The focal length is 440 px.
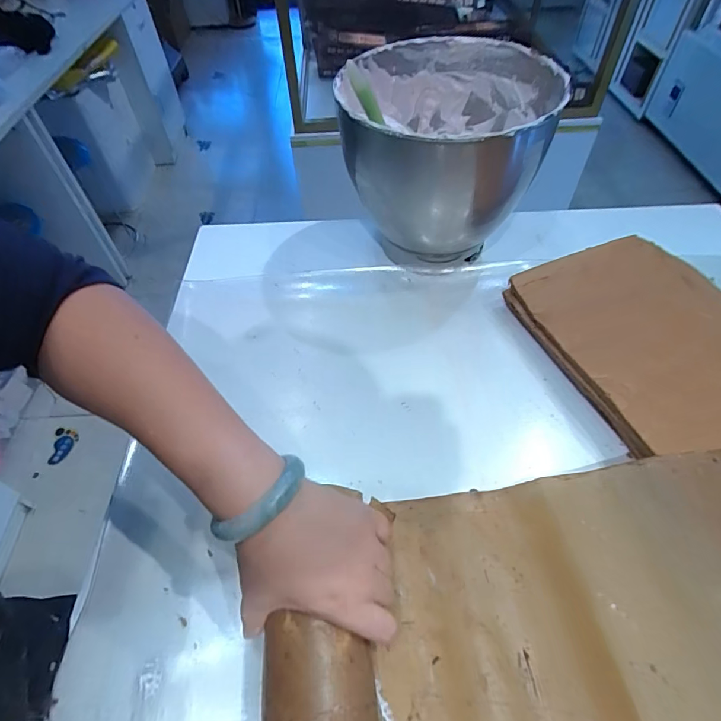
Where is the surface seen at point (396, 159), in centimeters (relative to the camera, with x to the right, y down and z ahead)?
(3.7, -20.8, 45.0)

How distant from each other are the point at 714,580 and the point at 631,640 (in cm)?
7.6

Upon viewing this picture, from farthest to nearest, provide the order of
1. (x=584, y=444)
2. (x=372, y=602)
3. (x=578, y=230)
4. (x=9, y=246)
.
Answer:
(x=578, y=230), (x=584, y=444), (x=372, y=602), (x=9, y=246)

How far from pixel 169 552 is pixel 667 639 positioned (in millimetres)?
399

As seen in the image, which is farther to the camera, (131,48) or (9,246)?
(131,48)

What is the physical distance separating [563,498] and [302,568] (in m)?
0.24

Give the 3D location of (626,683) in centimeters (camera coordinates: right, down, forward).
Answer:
(18.5, 22.4, 30.3)

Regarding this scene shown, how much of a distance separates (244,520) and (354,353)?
28.6 cm

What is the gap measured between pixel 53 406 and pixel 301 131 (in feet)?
4.33

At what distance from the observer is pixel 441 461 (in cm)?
43.5

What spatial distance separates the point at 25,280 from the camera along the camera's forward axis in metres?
0.26

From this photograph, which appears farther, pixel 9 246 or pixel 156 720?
pixel 156 720

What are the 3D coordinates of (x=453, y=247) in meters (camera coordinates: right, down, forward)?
(0.118, -0.144, 0.555)

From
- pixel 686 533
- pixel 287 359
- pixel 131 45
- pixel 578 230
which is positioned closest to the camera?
pixel 686 533

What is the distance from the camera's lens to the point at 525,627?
34.5 centimetres

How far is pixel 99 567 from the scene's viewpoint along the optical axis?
386mm

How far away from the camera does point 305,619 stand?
29.4 cm

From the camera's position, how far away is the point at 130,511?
1.353 feet

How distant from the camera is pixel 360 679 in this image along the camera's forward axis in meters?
0.29

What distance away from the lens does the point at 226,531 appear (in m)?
0.27

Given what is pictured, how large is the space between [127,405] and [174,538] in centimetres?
18.9

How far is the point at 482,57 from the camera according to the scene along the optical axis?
1.814ft

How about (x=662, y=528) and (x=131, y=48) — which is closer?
(x=662, y=528)
